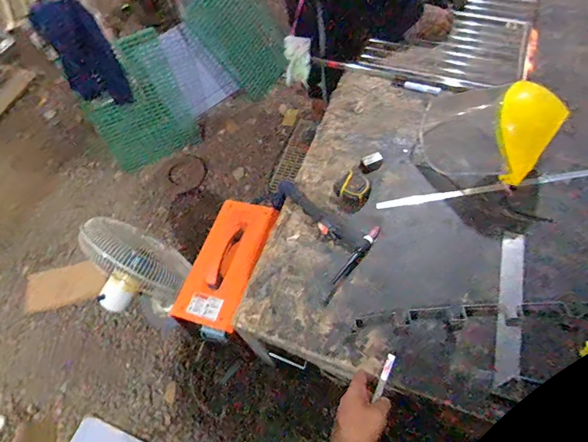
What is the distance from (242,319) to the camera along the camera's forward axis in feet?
2.58

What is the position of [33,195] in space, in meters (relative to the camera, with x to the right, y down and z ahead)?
(-1.400, -0.135, 2.064)

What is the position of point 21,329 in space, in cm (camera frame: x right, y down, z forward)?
(-117.7, 46.6, 165.7)

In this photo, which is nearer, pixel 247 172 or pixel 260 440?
pixel 260 440

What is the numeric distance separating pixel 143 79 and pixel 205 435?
1587 millimetres

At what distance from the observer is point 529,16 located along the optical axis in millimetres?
1169

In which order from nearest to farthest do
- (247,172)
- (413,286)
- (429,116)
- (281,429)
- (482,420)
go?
(482,420)
(413,286)
(429,116)
(281,429)
(247,172)

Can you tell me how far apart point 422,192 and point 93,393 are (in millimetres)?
1448

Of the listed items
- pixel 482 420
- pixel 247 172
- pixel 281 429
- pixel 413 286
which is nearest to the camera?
pixel 482 420

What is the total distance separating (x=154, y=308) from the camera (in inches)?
63.94

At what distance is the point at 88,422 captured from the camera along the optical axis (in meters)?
1.46

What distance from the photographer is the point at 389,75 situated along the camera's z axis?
110.5 cm

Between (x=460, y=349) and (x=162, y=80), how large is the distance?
178.0 cm

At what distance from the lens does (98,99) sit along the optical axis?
1.83m

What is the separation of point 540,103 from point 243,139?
5.001 ft

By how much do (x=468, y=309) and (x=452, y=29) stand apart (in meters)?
0.85

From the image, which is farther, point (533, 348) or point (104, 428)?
point (104, 428)

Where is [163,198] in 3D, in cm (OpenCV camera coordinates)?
(-65.8, -11.2, 193.9)

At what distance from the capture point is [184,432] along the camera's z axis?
140.7 centimetres

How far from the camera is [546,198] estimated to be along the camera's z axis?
2.863 ft

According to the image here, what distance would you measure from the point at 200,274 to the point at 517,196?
0.81 m

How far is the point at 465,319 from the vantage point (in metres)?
0.75

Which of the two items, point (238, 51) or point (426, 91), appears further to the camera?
point (238, 51)
